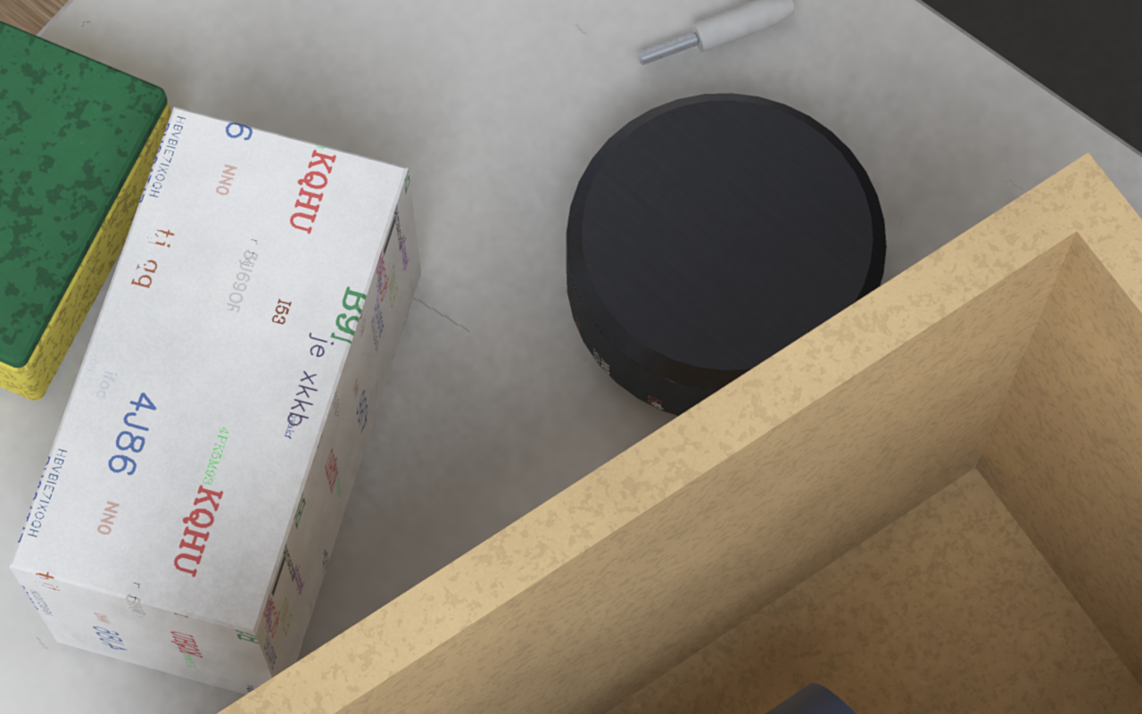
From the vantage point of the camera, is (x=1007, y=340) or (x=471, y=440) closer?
(x=1007, y=340)

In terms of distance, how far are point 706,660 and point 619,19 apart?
0.620ft

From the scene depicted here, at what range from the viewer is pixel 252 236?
29.25 inches

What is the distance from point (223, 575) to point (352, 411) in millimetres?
70

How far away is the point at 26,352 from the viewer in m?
0.777

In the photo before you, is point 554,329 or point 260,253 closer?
point 260,253

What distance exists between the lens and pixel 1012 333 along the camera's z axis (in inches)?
27.04

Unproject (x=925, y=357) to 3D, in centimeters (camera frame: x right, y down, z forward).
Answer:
(7.8, 0.0, 65.5)

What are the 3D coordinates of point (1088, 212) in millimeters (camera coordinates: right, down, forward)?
(112, -31, 642)

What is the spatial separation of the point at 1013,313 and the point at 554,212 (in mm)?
189

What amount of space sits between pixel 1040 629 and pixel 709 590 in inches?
4.25

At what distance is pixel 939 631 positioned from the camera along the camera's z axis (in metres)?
0.782

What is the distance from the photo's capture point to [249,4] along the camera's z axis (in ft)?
2.780

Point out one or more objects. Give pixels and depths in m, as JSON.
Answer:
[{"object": "plug", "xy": [723, 29], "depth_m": 0.836}, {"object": "can", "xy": [715, 243], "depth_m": 0.785}]

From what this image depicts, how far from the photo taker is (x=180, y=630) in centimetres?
72.8

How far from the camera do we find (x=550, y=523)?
618mm

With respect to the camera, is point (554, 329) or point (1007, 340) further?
point (554, 329)

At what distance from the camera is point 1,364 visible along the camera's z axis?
2.570 ft
